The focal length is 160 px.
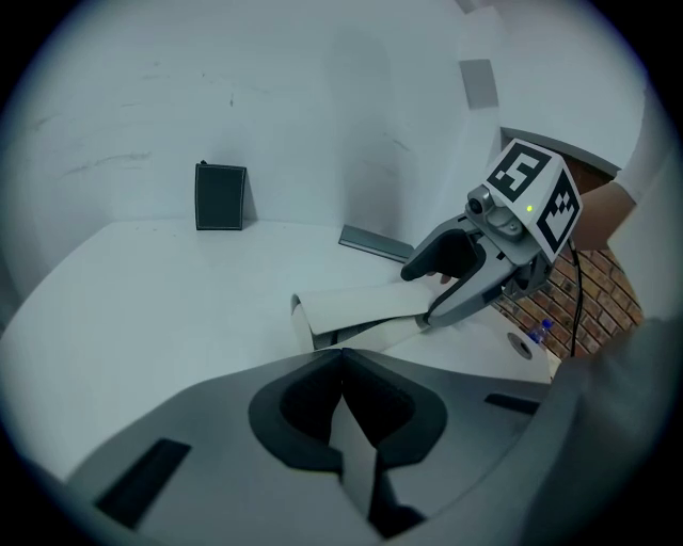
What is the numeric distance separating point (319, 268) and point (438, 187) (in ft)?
2.380

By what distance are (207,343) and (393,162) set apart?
625 mm

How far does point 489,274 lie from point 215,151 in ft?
1.617

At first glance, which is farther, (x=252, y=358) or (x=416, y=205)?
(x=416, y=205)

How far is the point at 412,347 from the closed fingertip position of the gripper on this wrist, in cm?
8.6

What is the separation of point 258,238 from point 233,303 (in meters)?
0.176

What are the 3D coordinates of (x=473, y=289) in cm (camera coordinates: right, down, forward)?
(11.3, 1.5, 11.7)

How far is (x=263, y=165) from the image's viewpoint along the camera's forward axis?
1.015 ft

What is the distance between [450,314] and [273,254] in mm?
250

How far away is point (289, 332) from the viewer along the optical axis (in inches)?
5.54

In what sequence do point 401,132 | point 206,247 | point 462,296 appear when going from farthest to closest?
point 401,132, point 206,247, point 462,296

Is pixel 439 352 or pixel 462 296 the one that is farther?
pixel 439 352

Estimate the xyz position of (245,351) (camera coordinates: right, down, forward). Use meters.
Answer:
(-0.077, 0.063, 0.110)

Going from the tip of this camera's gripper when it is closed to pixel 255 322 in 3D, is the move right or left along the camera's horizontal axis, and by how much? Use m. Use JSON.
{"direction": "left", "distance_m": 0.089}

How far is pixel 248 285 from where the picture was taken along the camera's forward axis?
0.174 meters

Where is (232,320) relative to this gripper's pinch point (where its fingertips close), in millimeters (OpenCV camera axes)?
(-110, -9, 19)

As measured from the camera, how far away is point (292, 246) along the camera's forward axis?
0.951ft

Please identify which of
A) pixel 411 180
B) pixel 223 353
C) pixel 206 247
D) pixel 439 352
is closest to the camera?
pixel 223 353

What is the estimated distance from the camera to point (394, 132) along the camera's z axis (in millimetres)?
405

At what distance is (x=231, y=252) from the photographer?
21.9 cm

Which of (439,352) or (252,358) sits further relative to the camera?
(439,352)

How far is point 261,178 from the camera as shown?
32.3 centimetres

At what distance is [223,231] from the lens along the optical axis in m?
0.266

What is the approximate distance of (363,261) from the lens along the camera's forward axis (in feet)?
1.033

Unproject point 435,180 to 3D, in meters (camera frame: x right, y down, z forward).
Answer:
(0.417, -0.412, 0.605)

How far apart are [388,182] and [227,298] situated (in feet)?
1.842

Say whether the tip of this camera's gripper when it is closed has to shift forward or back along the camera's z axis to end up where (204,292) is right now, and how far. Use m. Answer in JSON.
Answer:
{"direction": "forward", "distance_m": 0.032}
